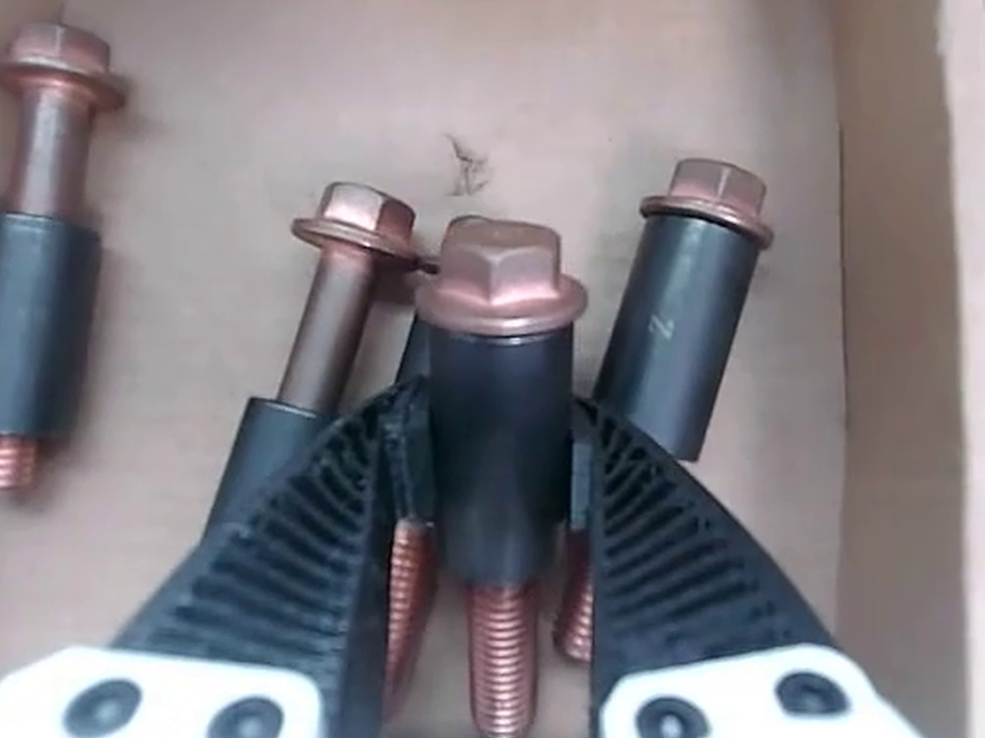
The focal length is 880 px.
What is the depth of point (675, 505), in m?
0.10
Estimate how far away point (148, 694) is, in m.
0.08
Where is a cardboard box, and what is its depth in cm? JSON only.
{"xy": [585, 2], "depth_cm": 17.0}
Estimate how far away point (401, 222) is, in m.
0.15
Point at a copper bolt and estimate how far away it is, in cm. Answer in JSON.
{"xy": [504, 614], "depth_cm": 13.2}
